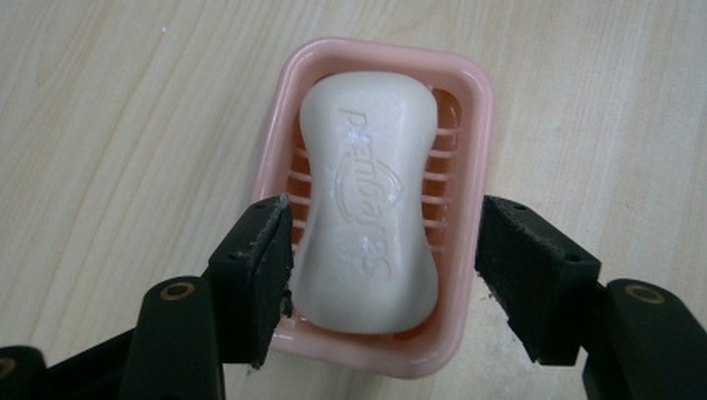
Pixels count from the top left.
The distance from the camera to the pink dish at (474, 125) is 5.4 in.
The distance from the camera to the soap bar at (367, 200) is 4.6 in.
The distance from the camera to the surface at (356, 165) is 4.7 in.
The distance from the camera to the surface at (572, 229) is 6.2 in.
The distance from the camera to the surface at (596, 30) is 6.8 in.
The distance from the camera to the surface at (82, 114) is 7.3 in.
